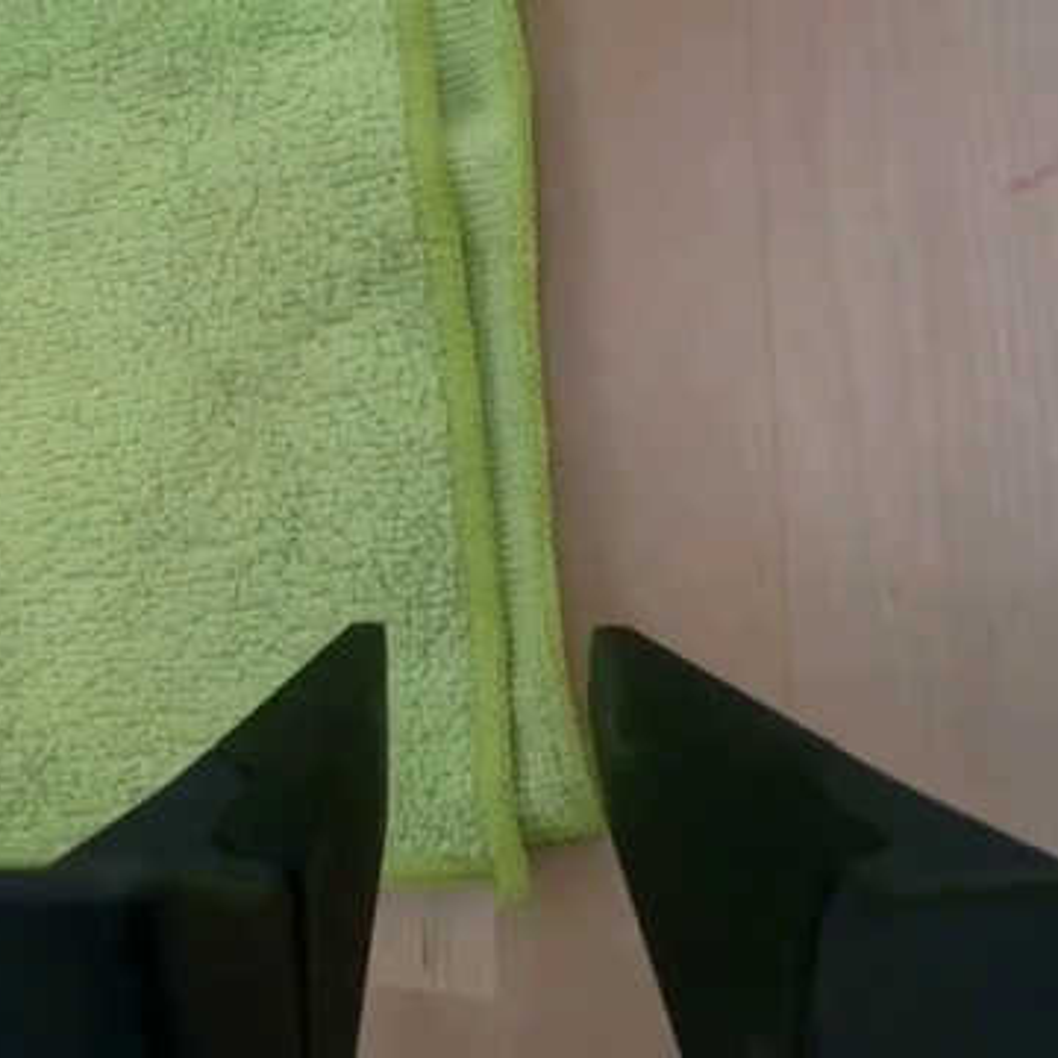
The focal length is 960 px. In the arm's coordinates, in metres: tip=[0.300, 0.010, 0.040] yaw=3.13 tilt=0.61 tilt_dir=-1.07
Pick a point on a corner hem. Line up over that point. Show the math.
Corner hem: pixel (504, 839)
Going straight down, the gripper lands at: (563, 692)
Gap right in the image ~ -0.011 m
Gap up in the image ~ -0.023 m
Image right, in the arm's axes = (cos(yaw), sin(yaw)) = (cos(3.13), sin(3.13)) = (-1.000, 0.012)
Image up, in the arm's axes = (-sin(yaw), cos(yaw)) = (-0.012, -1.000)
Move = gap right * image right + gap up * image up = -0.011 * (-1.000, 0.012) + (-0.023) * (-0.012, -1.000) = (0.011, 0.023) m
Target = tip + move = (0.300, 0.010) + (0.011, 0.023) = (0.311, 0.033) m
Length of the move = sqrt(0.011**2 + 0.023**2) = 0.025 m
Already lined up (within 0.02 m)? 0.025 >= 0.02, so no
